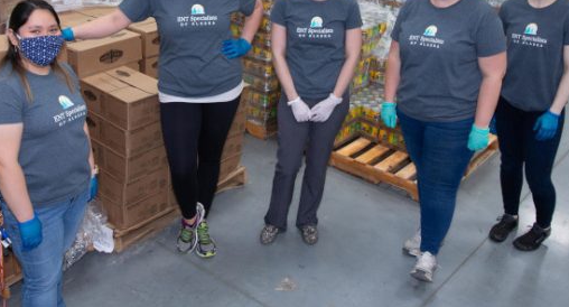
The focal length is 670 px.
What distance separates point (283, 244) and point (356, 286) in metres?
0.60

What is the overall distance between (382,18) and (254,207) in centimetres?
232

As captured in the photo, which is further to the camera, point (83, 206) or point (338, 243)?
point (338, 243)

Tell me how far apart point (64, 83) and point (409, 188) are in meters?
2.95

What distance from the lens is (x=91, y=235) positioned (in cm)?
425

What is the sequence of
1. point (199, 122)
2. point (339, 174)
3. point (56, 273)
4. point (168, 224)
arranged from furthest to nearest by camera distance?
point (339, 174) > point (168, 224) > point (199, 122) > point (56, 273)

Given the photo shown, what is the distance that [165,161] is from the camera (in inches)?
173

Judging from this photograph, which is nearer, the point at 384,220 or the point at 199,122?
the point at 199,122

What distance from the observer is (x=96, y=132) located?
4247mm

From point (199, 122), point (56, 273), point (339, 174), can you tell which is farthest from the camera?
point (339, 174)

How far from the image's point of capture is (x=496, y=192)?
525cm

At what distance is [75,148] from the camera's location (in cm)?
289

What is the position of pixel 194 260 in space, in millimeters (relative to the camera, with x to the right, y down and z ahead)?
(-568, 670, 4287)

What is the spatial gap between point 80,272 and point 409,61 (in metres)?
2.32

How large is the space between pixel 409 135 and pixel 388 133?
69.6 inches

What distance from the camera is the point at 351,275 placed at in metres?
4.23

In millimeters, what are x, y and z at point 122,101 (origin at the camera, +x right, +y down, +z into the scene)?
(-947, -306, 3934)

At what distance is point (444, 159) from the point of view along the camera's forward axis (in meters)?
3.74

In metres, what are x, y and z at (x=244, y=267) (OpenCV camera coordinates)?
(-0.25, 0.71, 4.25)

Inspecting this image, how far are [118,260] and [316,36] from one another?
6.10ft

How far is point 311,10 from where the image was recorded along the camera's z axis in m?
3.75

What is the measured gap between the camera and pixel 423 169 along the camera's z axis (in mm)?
3863

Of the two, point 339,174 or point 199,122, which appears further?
point 339,174
